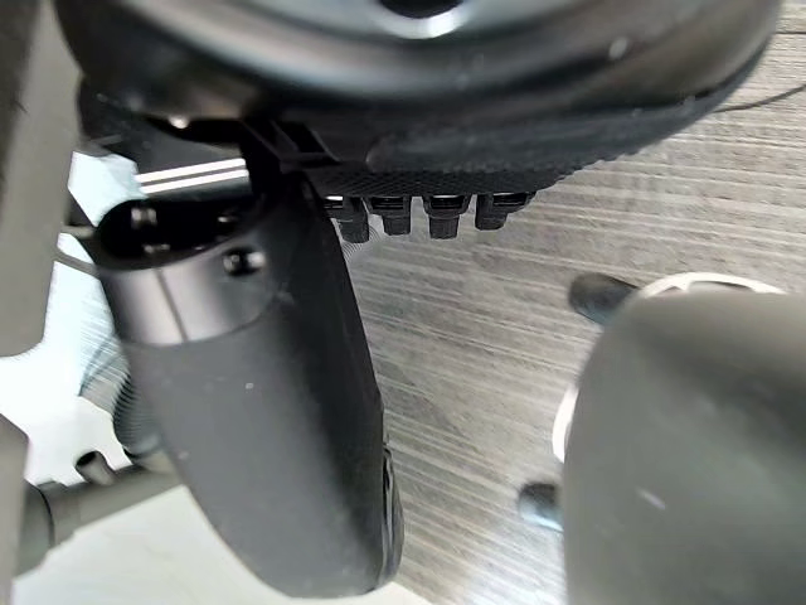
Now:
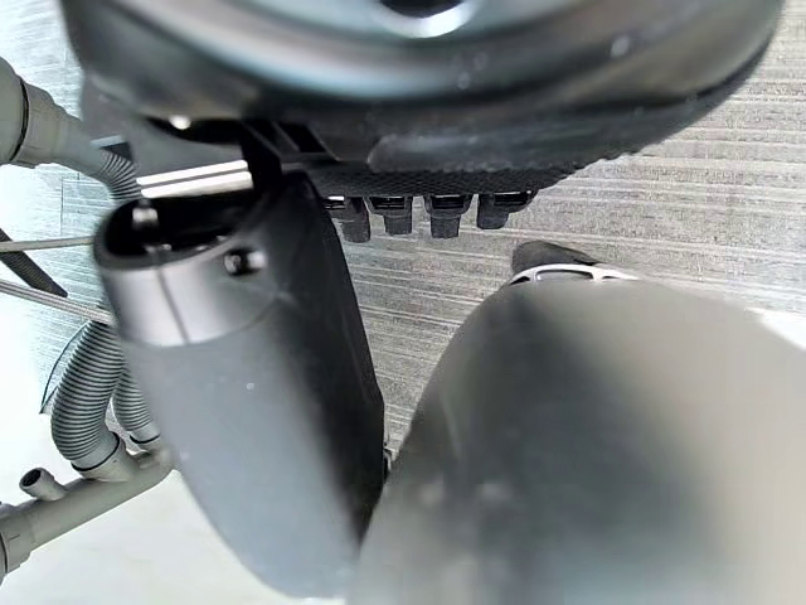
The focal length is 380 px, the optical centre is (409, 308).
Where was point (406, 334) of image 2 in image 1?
[443, 354]
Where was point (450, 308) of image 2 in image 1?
[492, 332]
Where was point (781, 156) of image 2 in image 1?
out of view
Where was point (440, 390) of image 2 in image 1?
[607, 420]
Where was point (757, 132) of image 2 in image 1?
out of view
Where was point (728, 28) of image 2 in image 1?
on the gripper
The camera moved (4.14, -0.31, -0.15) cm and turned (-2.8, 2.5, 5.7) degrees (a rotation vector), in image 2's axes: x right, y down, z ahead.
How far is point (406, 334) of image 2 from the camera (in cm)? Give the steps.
Same point in image 1: (443, 354)
Lens distortion: small
With the camera's turn undone = (443, 354) rotated by (2.8, -2.5, -5.7) degrees = (430, 332)
Parallax in x = 430 - 406 = 24 px
Pixels from centre = 430 - 409 = 21 px
Depth = (focal length * move right - pixels from centre * move ahead) / parallax = (380 * 4.14 - 21 * (-0.15)) / 24 = (1573.2 - (-3.15)) / 24 = 1576.35 / 24 = 65.7 cm
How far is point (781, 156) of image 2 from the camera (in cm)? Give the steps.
Same point in image 1: out of view, so can't triangulate
Estimated depth: about 46.4 cm
